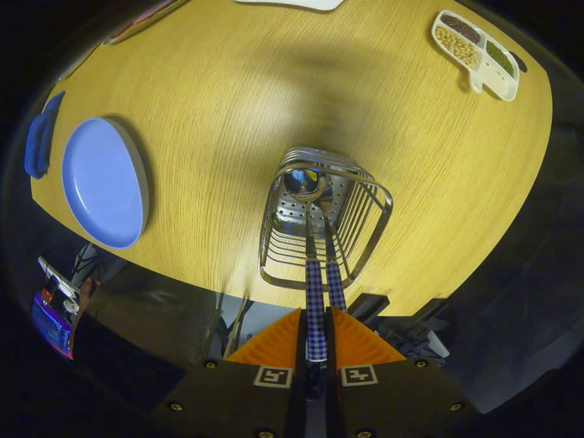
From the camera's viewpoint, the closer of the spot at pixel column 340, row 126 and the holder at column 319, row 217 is the spot at pixel column 340, row 126.
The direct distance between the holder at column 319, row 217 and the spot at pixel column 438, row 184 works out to 15.3 cm.
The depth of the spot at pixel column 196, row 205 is 24.1 cm.
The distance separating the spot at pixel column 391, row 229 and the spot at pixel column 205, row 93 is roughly 28.3 cm.
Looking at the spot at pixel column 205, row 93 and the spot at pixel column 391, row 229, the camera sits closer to the spot at pixel column 205, row 93.
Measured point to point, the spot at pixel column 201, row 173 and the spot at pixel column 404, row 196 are 23.2 cm apart.
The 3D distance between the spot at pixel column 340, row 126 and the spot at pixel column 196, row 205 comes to 19.0 cm.
